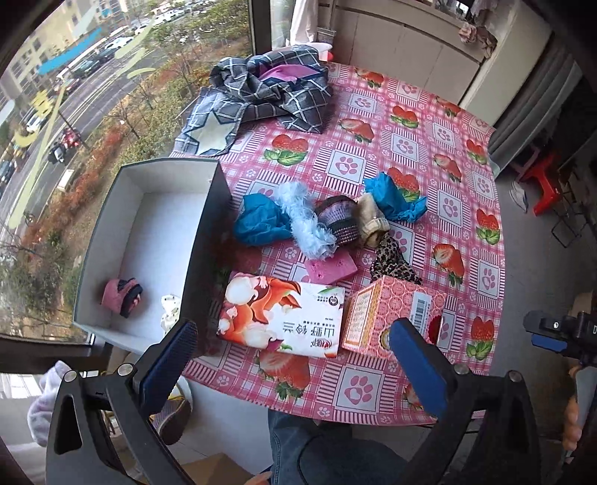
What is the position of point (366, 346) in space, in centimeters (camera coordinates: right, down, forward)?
(6.4, 8.0, 18.2)

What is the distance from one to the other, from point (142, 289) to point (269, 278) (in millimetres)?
221

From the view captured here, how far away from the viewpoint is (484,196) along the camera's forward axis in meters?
0.406

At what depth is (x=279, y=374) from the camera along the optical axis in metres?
0.300

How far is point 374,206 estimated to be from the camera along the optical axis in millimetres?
344

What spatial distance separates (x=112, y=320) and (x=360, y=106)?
0.725 m

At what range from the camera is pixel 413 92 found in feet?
1.509

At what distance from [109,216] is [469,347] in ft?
2.243

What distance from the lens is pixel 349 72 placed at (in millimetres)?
491

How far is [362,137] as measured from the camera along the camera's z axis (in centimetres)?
44.5

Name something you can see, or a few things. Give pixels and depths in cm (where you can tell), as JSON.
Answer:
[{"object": "pink carton", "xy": [392, 317]}, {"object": "open box", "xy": [157, 239], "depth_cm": 35.7}, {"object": "checked cloth", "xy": [269, 93], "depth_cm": 39.9}]

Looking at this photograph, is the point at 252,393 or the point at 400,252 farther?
the point at 400,252

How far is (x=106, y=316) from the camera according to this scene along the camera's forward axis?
294 mm

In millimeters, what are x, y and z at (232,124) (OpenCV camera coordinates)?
(-128, -274, 416)

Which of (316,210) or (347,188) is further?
(347,188)

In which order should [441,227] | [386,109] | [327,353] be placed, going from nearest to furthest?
[327,353] → [441,227] → [386,109]

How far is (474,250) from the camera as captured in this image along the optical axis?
36.8 cm

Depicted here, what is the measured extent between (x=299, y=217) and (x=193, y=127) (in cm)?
32.2
